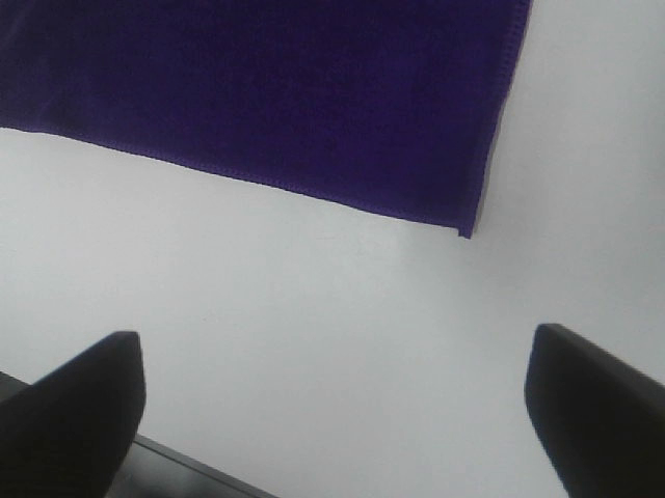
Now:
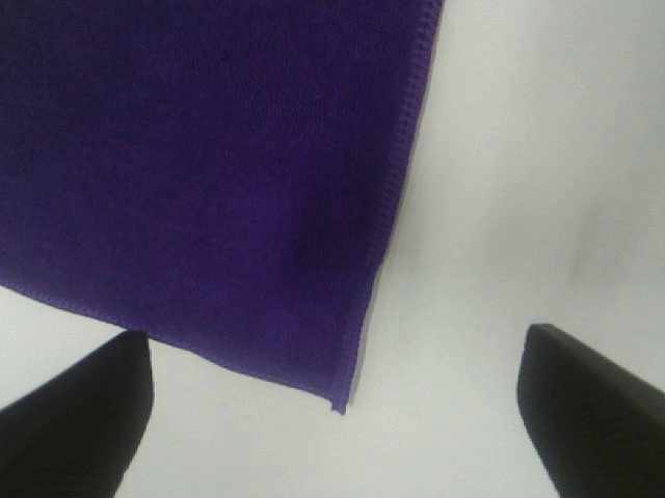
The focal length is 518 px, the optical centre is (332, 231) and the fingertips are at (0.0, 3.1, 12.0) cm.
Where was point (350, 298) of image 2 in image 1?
[476, 132]
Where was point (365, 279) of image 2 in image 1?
[489, 114]
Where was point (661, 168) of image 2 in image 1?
out of view
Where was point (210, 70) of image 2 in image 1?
out of view
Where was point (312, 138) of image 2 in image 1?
out of view
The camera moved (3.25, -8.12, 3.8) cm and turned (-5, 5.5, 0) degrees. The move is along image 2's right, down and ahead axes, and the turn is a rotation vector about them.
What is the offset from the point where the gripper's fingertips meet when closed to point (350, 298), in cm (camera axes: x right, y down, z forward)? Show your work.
In image 1: (476, 132)
Lens distortion: small
Without the rotation = (476, 132) rotated by (5, -5.5, 0) degrees = (426, 87)
Parallax in y = 87 - 298 = -211 px
Pixels from centre = 87 - 231 = -144 px
Depth = (focal length × move down - pixels from centre × move ahead) / parallax = (518 × (-8.12) - (-144) × 3.8) / (-211) = (-4206.16 - (-547.2)) / (-211) = -3658.96 / (-211) = 17.3 cm
Right of the camera = (x - centre x) × depth / focal length = (350 - 332) × 17.3 / 518 = 0.6 cm
Down from the camera = (y - centre y) × depth / focal length = (298 - 231) × 17.3 / 518 = 2.2 cm
Offset = (right, down, depth) - fingertips = (0.6, 2.2, 17.3) - (0.0, 3.1, 12.0) = (0.6, -0.9, 5.3) cm
Between the fingers? no
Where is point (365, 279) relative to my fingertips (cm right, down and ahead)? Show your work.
In image 1: (489, 114)
Lens distortion: small
Without the rotation = (489, 114) rotated by (5, -5.5, 0) degrees = (439, 69)
Parallax in y = 69 - 279 = -210 px
Pixels from centre = 69 - 231 = -162 px
Depth = (focal length × move down - pixels from centre × move ahead) / parallax = (518 × (-8.12) - (-162) × 3.8) / (-210) = (-4206.16 - (-615.6)) / (-210) = -3590.56 / (-210) = 17.1 cm
Right of the camera = (x - centre x) × depth / focal length = (365 - 332) × 17.1 / 518 = 1.1 cm
Down from the camera = (y - centre y) × depth / focal length = (279 - 231) × 17.1 / 518 = 1.6 cm
Offset = (right, down, depth) - fingertips = (1.1, 1.6, 17.1) - (0.0, 3.1, 12.0) = (1.1, -1.5, 5.1) cm
Between the fingers? no
